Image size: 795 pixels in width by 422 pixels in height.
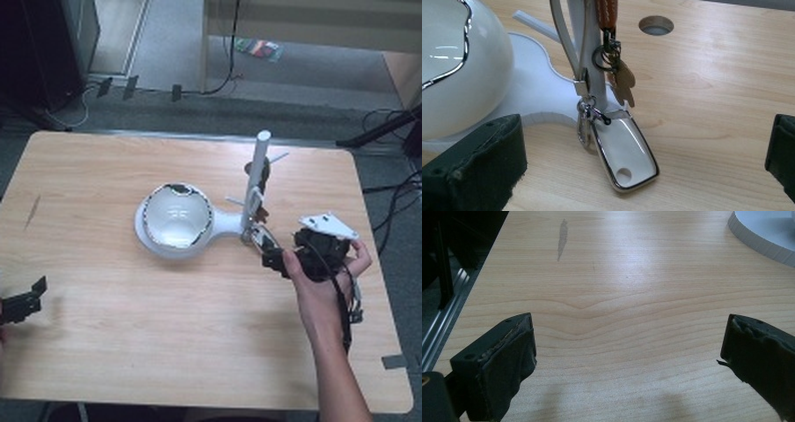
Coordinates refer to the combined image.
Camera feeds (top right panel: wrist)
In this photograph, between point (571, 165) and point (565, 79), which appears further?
point (565, 79)

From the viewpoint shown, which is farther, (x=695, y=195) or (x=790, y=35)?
(x=790, y=35)

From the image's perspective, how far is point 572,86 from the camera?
0.862 feet

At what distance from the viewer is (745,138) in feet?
0.730

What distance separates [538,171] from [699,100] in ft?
0.567

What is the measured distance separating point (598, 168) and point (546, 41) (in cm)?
20.1

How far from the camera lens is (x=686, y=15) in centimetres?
35.7

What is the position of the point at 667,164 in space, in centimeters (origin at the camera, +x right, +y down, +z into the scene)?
(5.2, 5.2, 21.3)

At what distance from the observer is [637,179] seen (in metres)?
0.196

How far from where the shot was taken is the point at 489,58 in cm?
19.3

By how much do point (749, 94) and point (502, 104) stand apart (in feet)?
0.846

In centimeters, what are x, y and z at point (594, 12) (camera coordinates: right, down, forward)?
(-0.9, -6.1, 16.2)

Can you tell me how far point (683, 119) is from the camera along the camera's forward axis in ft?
0.789

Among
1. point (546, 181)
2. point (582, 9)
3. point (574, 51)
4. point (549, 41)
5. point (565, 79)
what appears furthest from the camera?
point (549, 41)

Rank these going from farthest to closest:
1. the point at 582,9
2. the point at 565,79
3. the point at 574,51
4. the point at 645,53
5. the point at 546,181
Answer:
the point at 645,53 > the point at 565,79 > the point at 546,181 > the point at 574,51 > the point at 582,9

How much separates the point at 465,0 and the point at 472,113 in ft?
0.282

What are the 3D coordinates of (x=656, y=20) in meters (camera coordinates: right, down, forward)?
(0.072, -0.126, 0.362)

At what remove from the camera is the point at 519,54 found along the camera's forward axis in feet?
0.993

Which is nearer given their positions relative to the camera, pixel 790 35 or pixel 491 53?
pixel 491 53

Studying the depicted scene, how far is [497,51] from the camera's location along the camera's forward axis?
20.2 centimetres

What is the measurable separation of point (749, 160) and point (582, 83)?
0.523 feet

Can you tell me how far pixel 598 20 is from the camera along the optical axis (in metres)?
0.163

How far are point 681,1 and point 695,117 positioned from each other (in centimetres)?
22.7
